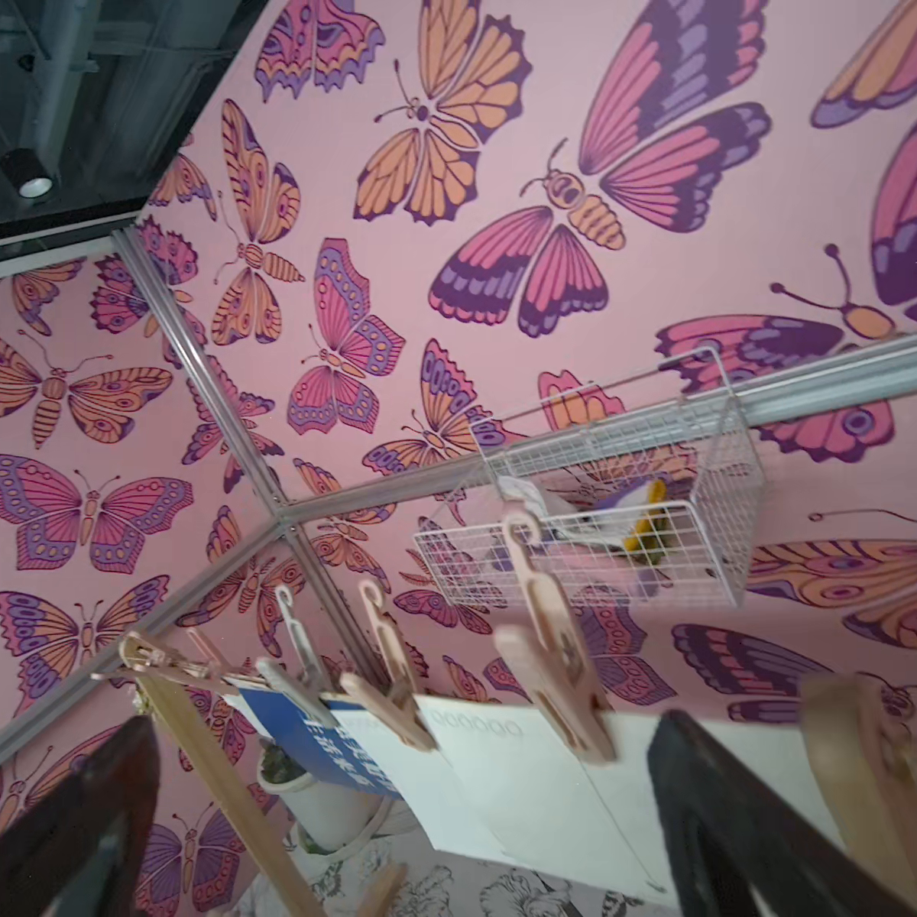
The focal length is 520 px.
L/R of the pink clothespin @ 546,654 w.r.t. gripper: right
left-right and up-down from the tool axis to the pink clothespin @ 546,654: right: 4.2 centimetres, then down: 3.4 centimetres
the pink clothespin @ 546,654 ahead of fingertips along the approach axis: 5.2 centimetres
